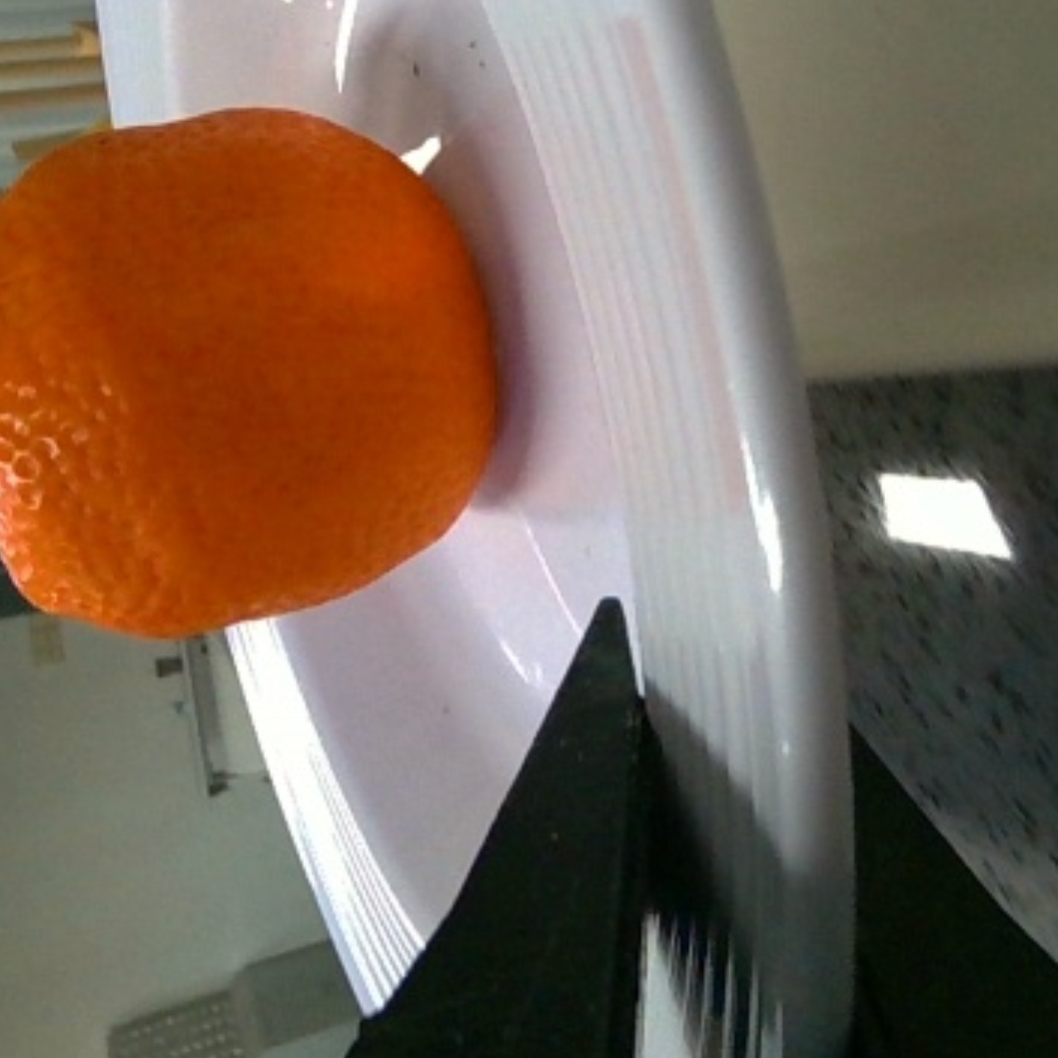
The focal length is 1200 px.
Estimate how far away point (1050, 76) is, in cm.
14.0
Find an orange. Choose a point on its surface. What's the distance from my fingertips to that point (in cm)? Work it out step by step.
Where the fingertips would meet: at (640, 636), depth ≈ 10.0 cm
Orange: at (217, 331), depth ≈ 13.3 cm
Forward = object depth - fingertip depth = 13.3 - 10.0 = 3.3 cm
Right of the fingertips ≈ -4.4 cm
Down from the fingertips ≈ -2.7 cm
Total distance = sqrt(forward^2 + right^2 + down^2) = sqrt(3.3^2 + (-4.4)^2 + (-2.7)^2) = 6.1 cm
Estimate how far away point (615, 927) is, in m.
0.065
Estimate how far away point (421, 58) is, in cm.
16.0
